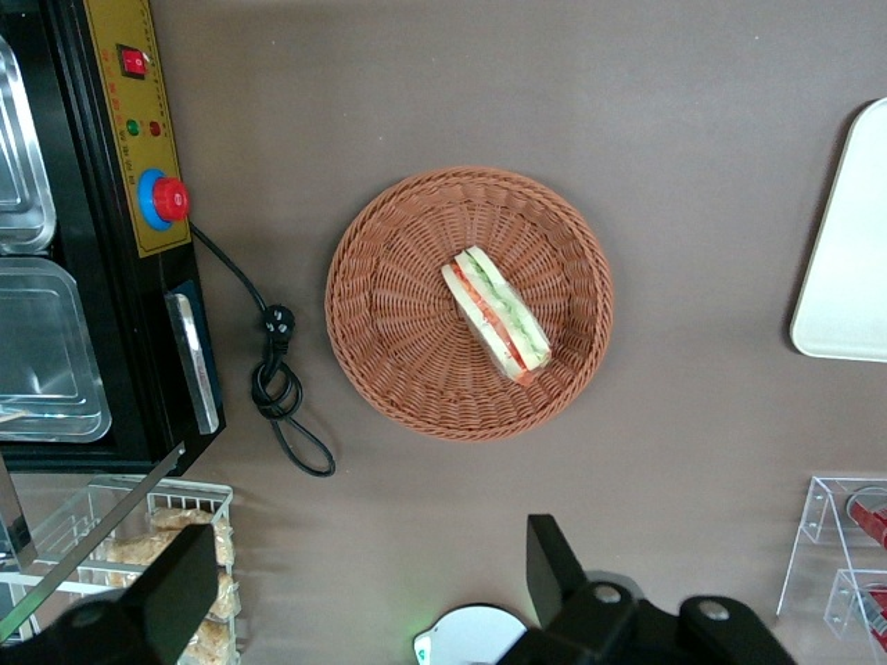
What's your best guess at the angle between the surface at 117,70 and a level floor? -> 88°
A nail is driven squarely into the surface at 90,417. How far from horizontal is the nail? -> 47°
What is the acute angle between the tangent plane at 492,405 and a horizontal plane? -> 46°
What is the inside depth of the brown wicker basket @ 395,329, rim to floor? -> 46 millimetres
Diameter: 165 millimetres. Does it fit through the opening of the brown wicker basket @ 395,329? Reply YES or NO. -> YES
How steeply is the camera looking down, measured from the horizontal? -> 71°
